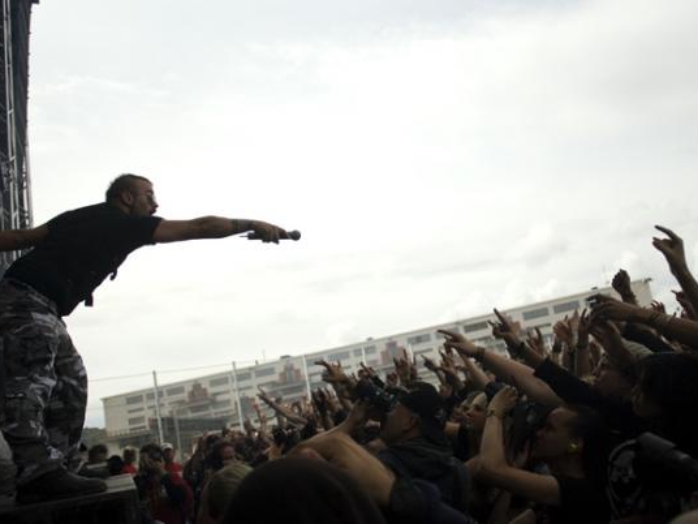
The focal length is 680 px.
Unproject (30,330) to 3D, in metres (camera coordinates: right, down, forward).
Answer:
(-1.35, 0.29, 2.93)

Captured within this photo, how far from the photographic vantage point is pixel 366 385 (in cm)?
331

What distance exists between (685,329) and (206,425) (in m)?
41.8

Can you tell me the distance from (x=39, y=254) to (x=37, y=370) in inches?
22.5

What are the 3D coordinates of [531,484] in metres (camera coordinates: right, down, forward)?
(0.79, 0.96, 2.92)

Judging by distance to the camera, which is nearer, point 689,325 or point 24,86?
point 689,325

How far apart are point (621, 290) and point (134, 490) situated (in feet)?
9.40

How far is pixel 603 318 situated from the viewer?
3.22 meters

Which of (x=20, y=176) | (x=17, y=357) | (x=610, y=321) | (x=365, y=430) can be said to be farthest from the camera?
(x=20, y=176)

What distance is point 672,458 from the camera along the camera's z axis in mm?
1936

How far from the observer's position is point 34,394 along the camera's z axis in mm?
2802

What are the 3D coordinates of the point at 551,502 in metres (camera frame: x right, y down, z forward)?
(0.87, 1.04, 2.93)

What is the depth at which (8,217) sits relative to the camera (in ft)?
37.8

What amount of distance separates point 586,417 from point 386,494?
3.51 ft

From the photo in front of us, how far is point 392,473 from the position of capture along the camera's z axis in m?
2.79

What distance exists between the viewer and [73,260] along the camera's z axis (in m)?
3.18

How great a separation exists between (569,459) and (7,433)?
2.39 meters

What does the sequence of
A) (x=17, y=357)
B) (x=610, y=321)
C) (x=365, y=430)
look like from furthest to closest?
(x=365, y=430) > (x=610, y=321) > (x=17, y=357)

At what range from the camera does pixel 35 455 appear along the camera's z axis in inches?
105

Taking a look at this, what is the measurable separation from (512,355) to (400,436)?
1633 mm

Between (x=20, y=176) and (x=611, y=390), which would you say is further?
(x=20, y=176)

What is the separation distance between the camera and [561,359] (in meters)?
5.72

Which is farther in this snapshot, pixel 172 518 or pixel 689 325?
pixel 172 518
